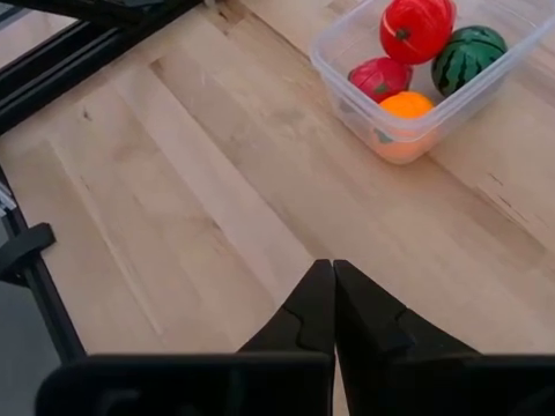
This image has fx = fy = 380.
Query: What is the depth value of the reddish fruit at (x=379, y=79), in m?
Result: 0.312 m
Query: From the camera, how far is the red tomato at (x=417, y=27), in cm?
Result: 28.6 cm
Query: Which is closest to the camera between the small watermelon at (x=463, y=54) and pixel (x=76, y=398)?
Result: Pixel (x=76, y=398)
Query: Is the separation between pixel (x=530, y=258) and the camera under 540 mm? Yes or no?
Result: Yes
